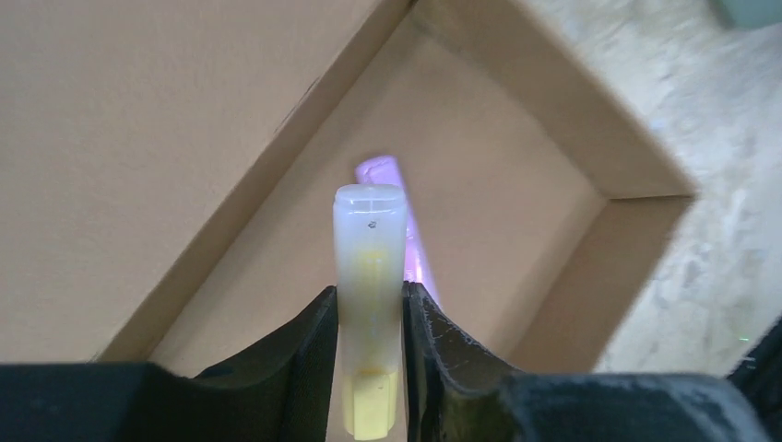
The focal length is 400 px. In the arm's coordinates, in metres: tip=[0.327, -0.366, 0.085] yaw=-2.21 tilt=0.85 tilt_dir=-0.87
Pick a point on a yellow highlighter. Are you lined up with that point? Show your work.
Yellow highlighter: pixel (370, 204)
Going straight down, the gripper lands at: (375, 289)
Offset right in the picture ≈ -0.007 m
Offset up in the picture ≈ 0.032 m
Picture right, in the arm's axes = (cos(yaw), sin(yaw)) = (cos(-2.21), sin(-2.21)) = (-0.597, -0.803)
Picture up, in the arm's axes = (-sin(yaw), cos(yaw)) = (0.803, -0.597)
Move = offset right * picture right + offset up * picture up = -0.007 * (-0.597, -0.803) + 0.032 * (0.803, -0.597) = (0.030, -0.013) m
Goal = tip + move = (0.327, -0.366) + (0.030, -0.013) = (0.357, -0.379) m
Length of the move = sqrt(0.030^2 + (-0.013)^2) = 0.033 m
Lined up (within 0.02 m)? 0.033 >= 0.02, so no
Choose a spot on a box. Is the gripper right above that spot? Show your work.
Box: pixel (550, 191)
Going straight down, the gripper lands at: (375, 289)
Offset right in the picture ≈ 0.131 m
Offset up in the picture ≈ 0.045 m
Picture right, in the arm's axes = (cos(yaw), sin(yaw)) = (cos(-2.21), sin(-2.21)) = (-0.597, -0.803)
Picture up, in the arm's axes = (-sin(yaw), cos(yaw)) = (0.803, -0.597)
Move = offset right * picture right + offset up * picture up = 0.131 * (-0.597, -0.803) + 0.045 * (0.803, -0.597) = (-0.042, -0.132) m
Goal = tip + move = (0.327, -0.366) + (-0.042, -0.132) = (0.285, -0.498) m
Length of the move = sqrt((-0.042)^2 + (-0.132)^2) = 0.139 m
Lined up (within 0.02 m)? 0.139 >= 0.02, so no
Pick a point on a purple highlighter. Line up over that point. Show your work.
Purple highlighter: pixel (378, 169)
Going straight down, the gripper lands at: (375, 289)
Offset right in the picture ≈ 0.013 m
Offset up in the picture ≈ 0.052 m
Picture right, in the arm's axes = (cos(yaw), sin(yaw)) = (cos(-2.21), sin(-2.21)) = (-0.597, -0.803)
Picture up, in the arm's axes = (-sin(yaw), cos(yaw)) = (0.803, -0.597)
Move = offset right * picture right + offset up * picture up = 0.013 * (-0.597, -0.803) + 0.052 * (0.803, -0.597) = (0.034, -0.041) m
Goal = tip + move = (0.327, -0.366) + (0.034, -0.041) = (0.361, -0.407) m
Length of the move = sqrt(0.034^2 + (-0.041)^2) = 0.053 m
Already lined up (within 0.02 m)? 0.053 >= 0.02, so no
